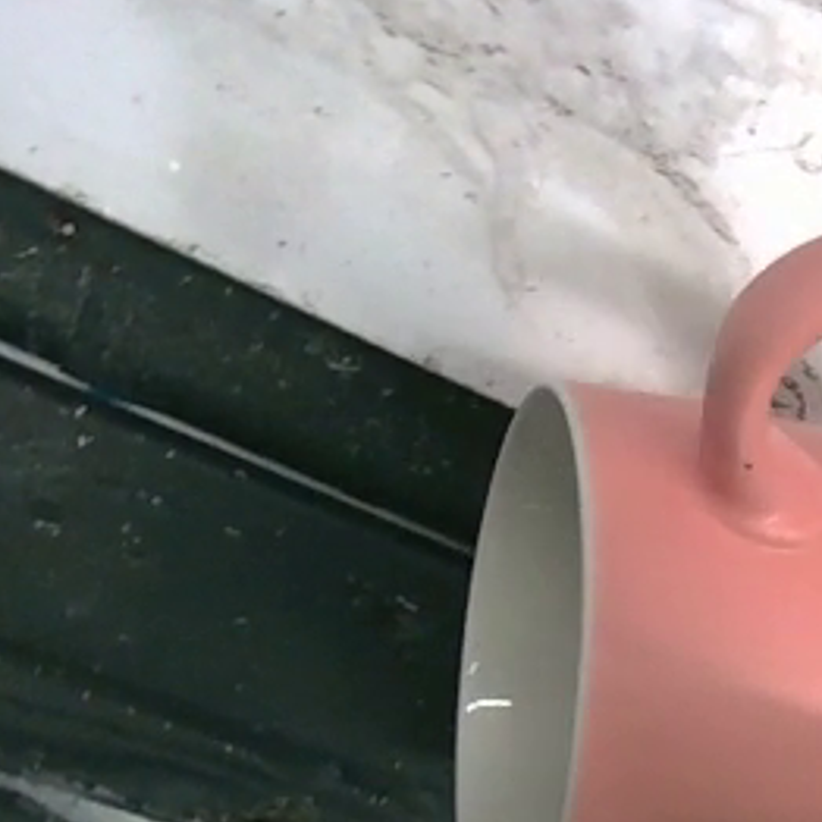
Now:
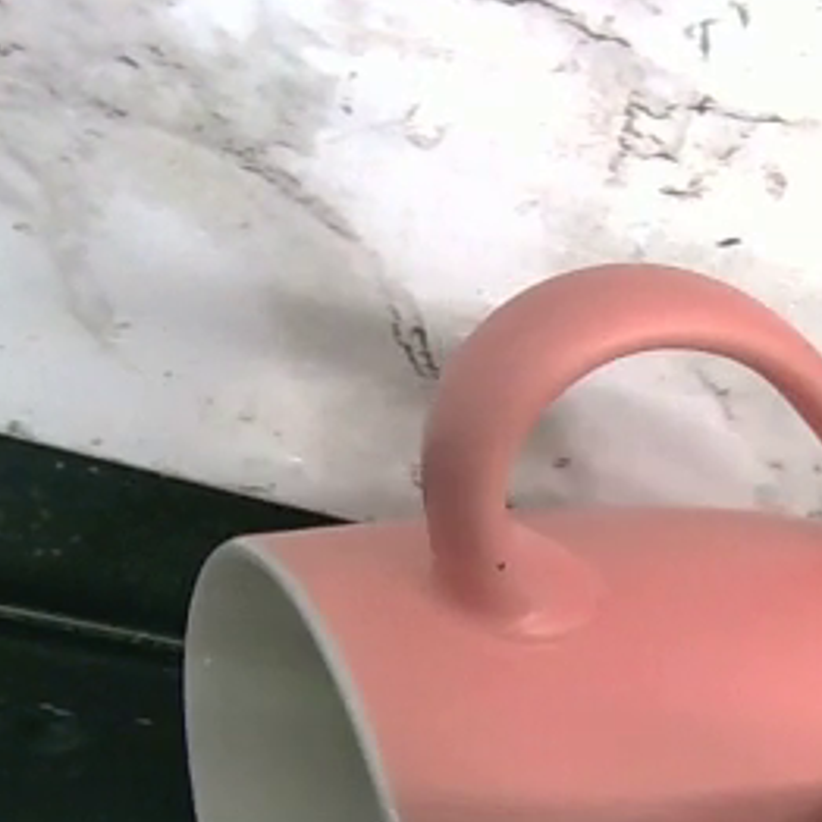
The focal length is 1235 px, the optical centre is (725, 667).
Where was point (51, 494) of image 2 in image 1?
[442, 421]
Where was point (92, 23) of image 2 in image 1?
[562, 35]
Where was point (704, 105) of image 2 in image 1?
out of view
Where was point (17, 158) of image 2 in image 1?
[479, 139]
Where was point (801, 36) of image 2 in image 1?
out of view
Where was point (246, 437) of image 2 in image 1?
hidden
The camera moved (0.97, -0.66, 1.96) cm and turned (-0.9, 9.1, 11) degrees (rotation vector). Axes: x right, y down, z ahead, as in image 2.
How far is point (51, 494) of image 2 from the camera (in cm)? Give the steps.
Same point in image 1: (442, 421)
Lens distortion: small
With the camera's turn undone = (442, 421) rotated by (0.9, -9.1, -11) degrees = (179, 468)
Shift in x = 179 - 51 = 128 px
Pixels from centre = 179 - 725 = -546 px
Depth = (focal length * move right - pixels from centre * move ahead) / shift = (1235 * 0.97 - (-546) * 1.96) / 128 = (1197.95 - (-1070.16)) / 128 = 2268.11 / 128 = 17.7 cm
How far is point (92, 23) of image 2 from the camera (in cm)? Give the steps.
Same point in image 1: (562, 35)
Lens distortion: too large to triangulate
Depth by eye ~ 15.3 cm
